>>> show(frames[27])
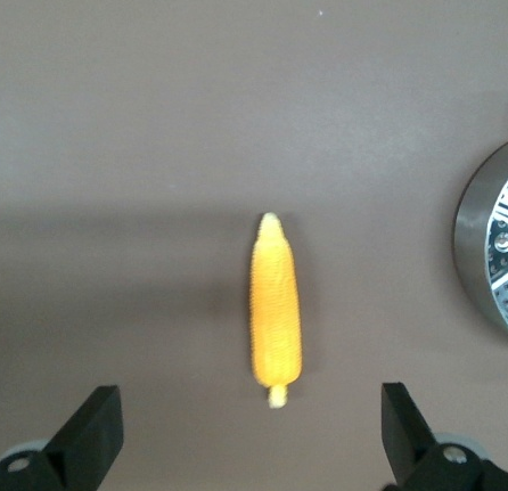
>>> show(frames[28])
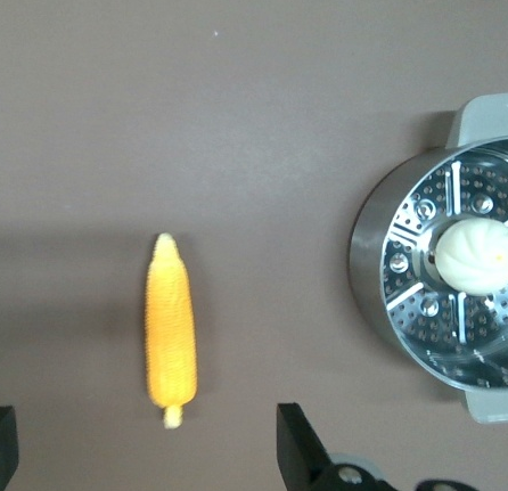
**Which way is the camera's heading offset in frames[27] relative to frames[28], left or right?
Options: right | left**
left

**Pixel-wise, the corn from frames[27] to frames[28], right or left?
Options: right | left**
left

